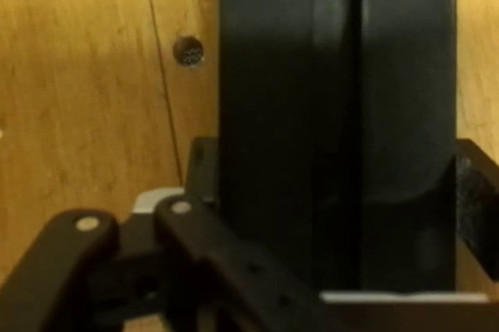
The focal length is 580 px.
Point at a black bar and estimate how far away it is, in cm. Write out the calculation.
Pixel: (407, 24)
Opposite edges: (361, 111), (455, 111)
Apparent span = 455 - 361 = 94 px
Real span ≈ 2.5 cm
Distance = focal length · real span / apparent span = 580 · 2.5 / 94 = 15.4 cm
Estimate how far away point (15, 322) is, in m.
0.088
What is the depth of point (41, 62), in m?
0.182
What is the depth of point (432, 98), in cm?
15.3
